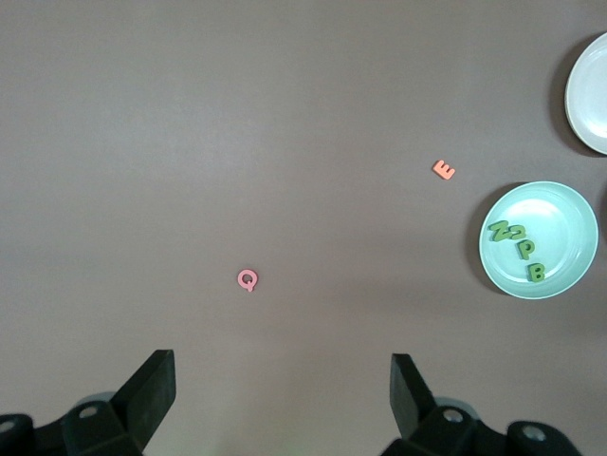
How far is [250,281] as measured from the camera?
63.6 cm

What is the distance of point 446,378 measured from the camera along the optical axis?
2.173ft

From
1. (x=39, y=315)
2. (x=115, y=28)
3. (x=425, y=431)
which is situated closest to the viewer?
(x=425, y=431)

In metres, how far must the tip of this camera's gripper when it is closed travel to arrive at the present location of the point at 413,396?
0.065

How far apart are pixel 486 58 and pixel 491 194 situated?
219 mm

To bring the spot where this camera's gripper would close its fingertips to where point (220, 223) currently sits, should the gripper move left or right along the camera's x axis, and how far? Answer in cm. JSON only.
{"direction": "left", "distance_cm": 13.5}

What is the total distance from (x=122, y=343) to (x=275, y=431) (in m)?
0.321

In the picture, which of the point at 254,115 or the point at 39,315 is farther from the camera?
the point at 39,315

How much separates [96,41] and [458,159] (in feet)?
2.026

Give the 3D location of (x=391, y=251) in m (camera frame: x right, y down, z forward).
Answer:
(0.145, 0.033, 0.631)

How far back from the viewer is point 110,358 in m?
0.655

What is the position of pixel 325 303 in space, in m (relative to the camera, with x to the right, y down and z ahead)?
(0.034, 0.125, 0.643)

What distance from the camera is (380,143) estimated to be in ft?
1.990

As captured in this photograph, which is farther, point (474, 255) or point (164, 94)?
point (474, 255)

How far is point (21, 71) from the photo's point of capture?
58.8 centimetres

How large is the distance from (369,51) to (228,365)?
585 mm

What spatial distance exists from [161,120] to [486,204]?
55.9 centimetres

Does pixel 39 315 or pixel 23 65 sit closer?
pixel 23 65

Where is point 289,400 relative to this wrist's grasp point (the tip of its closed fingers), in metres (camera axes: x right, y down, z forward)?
(-0.020, 0.244, 0.503)

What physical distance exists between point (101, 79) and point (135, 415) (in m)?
0.628

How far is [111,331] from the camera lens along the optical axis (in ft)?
2.126

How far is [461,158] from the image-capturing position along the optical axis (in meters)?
0.609

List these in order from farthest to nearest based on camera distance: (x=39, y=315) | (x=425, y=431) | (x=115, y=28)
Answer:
(x=39, y=315) → (x=115, y=28) → (x=425, y=431)

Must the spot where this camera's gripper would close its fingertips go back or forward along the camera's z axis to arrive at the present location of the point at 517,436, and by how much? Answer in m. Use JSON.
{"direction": "back", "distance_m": 0.069}

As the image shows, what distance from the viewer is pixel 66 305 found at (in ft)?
2.104

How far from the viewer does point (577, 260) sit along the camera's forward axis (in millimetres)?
614

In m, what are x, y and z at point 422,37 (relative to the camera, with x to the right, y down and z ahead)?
(0.186, -0.311, 0.584)
